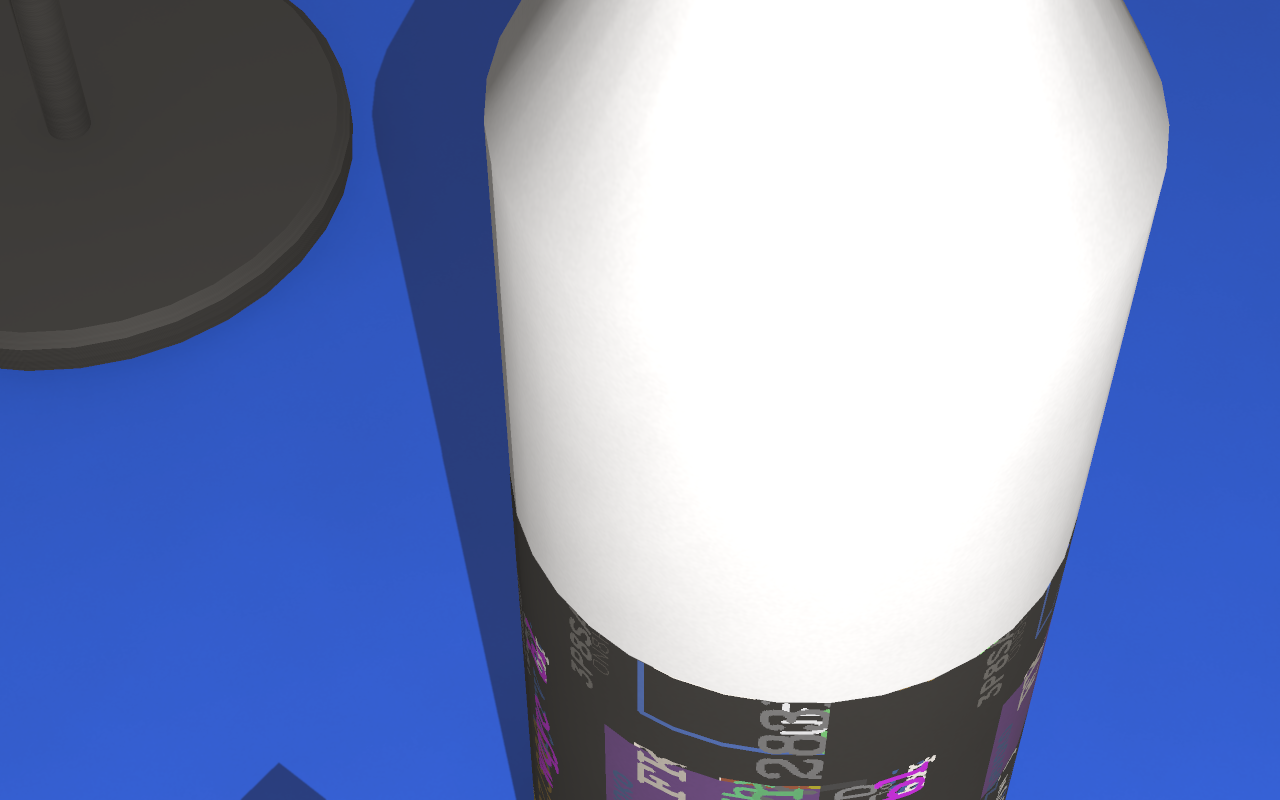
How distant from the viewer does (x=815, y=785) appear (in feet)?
1.182

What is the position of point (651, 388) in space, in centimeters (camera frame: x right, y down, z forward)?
(0.1, -0.1, 29.2)

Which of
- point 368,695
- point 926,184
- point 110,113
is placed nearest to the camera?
point 926,184

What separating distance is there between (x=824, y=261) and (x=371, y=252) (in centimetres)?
33.7

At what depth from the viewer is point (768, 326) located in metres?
0.278

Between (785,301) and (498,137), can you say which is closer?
(785,301)

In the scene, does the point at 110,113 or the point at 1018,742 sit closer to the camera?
the point at 1018,742

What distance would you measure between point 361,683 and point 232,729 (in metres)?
0.029

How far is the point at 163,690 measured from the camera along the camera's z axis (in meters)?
0.521

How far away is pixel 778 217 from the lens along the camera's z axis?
10.72 inches

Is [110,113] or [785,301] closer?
[785,301]

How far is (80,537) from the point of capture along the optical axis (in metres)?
0.545

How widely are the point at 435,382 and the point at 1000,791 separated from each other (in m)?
0.212

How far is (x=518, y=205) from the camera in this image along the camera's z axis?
293mm

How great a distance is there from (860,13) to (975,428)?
0.195 feet

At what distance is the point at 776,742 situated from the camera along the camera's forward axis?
0.350 meters

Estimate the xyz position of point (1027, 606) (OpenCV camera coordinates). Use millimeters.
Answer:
(57, 30, 348)

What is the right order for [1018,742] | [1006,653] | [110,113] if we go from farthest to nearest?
[110,113]
[1018,742]
[1006,653]

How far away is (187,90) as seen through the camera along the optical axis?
613mm

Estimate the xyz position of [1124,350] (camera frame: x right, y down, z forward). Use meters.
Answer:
(0.118, -0.012, 0.579)

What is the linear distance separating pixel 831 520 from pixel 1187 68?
1.215ft

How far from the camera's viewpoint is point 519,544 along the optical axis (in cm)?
36.6

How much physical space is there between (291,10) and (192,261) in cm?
9.0
